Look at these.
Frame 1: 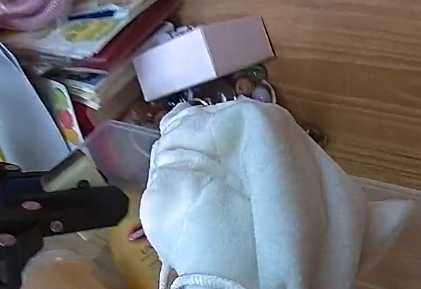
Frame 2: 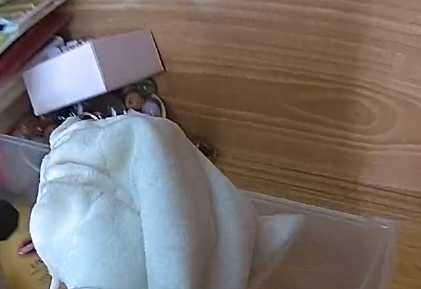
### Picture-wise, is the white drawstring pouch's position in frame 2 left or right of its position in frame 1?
Left

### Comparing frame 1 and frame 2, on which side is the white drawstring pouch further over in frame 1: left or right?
Right

